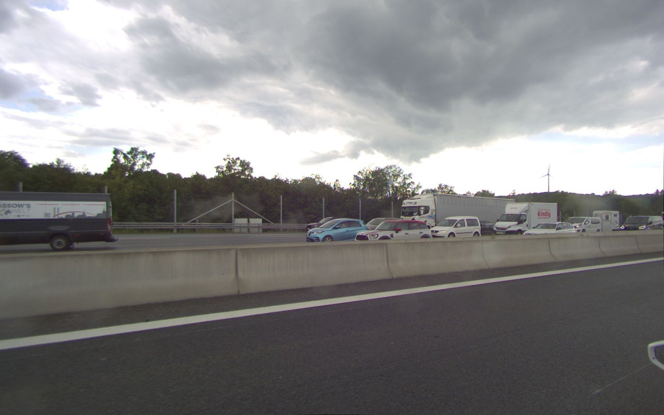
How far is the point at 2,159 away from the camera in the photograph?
162 feet

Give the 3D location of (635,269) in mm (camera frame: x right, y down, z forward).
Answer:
(7902, 1515, 8956)

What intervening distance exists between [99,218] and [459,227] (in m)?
22.0

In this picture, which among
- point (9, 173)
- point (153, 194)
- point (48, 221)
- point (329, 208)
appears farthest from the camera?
point (329, 208)

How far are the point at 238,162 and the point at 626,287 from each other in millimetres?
68480

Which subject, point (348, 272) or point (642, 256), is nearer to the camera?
point (348, 272)

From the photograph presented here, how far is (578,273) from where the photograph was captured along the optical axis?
8707 millimetres

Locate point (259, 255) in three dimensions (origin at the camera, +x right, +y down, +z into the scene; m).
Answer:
(-1.41, 0.82, 6.44)

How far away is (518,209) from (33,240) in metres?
32.2

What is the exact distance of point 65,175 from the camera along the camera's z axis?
56.4 meters

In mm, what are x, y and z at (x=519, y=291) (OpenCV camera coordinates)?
(3570, 1495, 6556)

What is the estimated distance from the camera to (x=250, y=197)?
224 feet

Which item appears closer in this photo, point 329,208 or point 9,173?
point 9,173

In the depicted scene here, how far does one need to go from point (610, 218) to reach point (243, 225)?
133 ft

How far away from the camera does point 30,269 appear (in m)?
4.76

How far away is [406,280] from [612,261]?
843 cm

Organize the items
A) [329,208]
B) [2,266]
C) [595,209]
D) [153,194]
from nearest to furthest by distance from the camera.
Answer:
[2,266] → [595,209] → [153,194] → [329,208]

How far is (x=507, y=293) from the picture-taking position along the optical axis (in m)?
6.24

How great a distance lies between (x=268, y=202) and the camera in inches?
2727

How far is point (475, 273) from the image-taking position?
26.4ft

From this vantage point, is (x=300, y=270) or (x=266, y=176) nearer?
(x=300, y=270)

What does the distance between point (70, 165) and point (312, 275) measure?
69990 millimetres

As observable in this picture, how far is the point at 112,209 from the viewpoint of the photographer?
1685 cm
